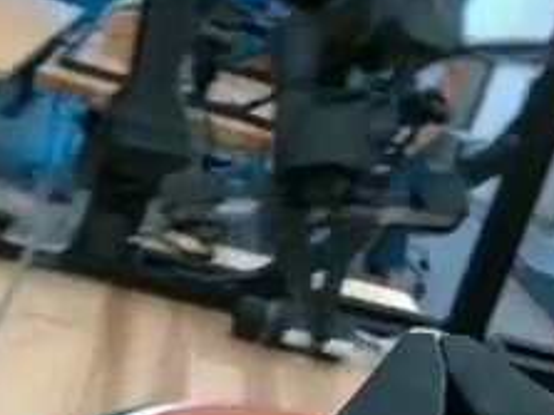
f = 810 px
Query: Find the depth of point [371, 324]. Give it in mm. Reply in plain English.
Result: Looking through the camera, point [371, 324] is about 788 mm away.
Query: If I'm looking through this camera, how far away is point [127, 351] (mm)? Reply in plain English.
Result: Relative to the camera, point [127, 351] sits at a depth of 633 mm.
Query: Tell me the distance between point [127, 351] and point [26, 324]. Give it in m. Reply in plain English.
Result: The straight-line distance between point [127, 351] and point [26, 324] is 0.079 m.
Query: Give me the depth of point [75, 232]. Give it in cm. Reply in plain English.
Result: Along the camera's viewing axis, point [75, 232] is 75.1 cm out.
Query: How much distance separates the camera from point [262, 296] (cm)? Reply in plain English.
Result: The z-distance from the camera to point [262, 296] is 76.1 cm.
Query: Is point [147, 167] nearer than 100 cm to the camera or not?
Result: yes
